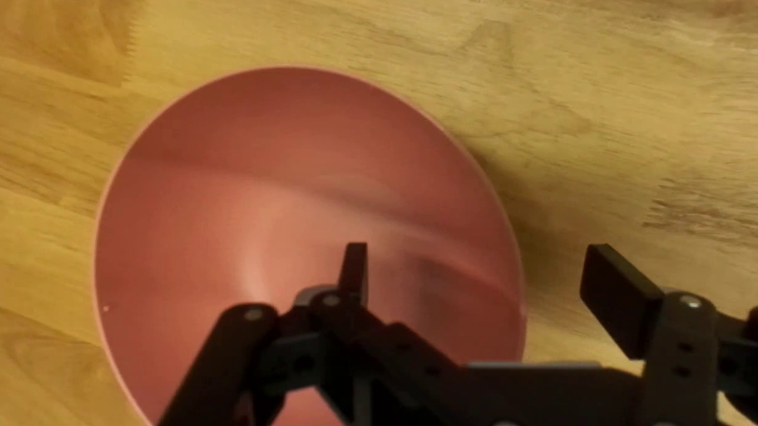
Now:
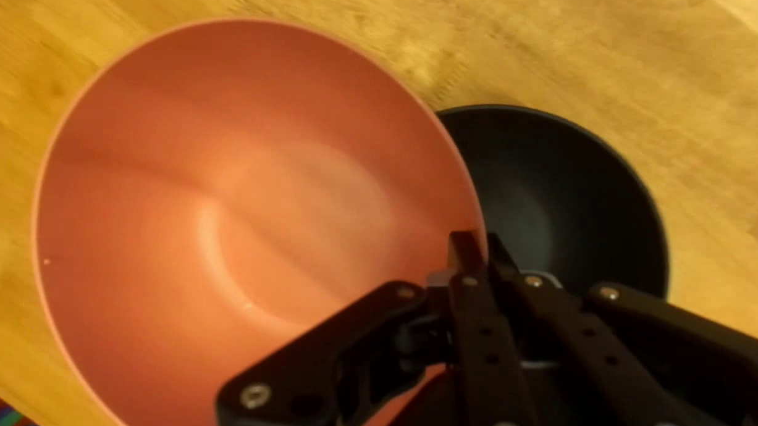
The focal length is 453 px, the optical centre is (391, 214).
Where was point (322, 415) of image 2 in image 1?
on the gripper
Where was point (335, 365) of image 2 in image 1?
on the gripper
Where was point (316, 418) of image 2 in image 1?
on the gripper
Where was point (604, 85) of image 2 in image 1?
out of view
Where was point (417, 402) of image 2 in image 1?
on the gripper
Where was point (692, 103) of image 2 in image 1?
out of view
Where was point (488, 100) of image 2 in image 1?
out of view
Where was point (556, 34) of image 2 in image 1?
out of view
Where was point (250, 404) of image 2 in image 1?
on the gripper
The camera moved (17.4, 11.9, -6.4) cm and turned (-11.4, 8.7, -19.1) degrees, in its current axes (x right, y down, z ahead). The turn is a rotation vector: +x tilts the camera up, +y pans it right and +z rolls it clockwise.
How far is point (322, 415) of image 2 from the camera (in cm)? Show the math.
In image 1: it moves with the camera, so can't triangulate
Depth by eye: about 8.5 cm
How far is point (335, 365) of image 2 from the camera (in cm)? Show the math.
In image 1: it moves with the camera, so can't triangulate
Depth by eye: about 9.4 cm
